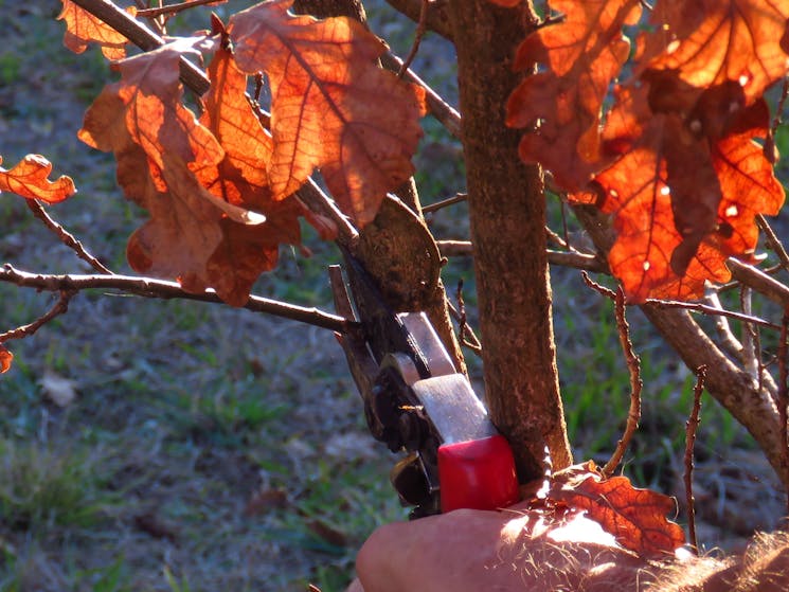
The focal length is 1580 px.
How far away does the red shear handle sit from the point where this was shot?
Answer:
approximately 0.672m
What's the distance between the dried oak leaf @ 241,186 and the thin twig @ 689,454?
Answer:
approximately 0.237m
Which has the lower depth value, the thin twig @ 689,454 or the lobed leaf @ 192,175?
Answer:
the lobed leaf
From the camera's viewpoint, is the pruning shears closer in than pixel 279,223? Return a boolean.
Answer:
false
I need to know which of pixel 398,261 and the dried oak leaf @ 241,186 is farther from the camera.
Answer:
pixel 398,261
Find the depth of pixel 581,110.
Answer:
approximately 0.532m
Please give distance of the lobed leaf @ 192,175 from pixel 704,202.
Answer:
approximately 0.179m
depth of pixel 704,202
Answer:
approximately 0.525m
